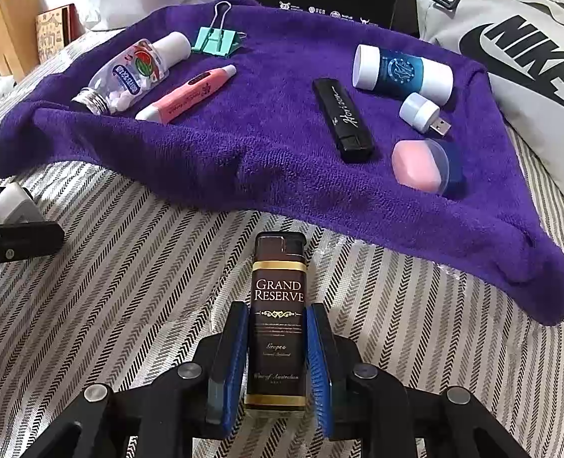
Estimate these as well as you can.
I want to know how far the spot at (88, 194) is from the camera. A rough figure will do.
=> around 160 mm
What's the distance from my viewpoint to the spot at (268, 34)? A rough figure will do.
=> around 259 mm
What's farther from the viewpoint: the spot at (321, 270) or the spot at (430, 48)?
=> the spot at (430, 48)
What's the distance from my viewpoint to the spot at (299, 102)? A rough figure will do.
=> around 202 mm
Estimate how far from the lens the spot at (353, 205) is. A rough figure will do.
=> around 126 mm
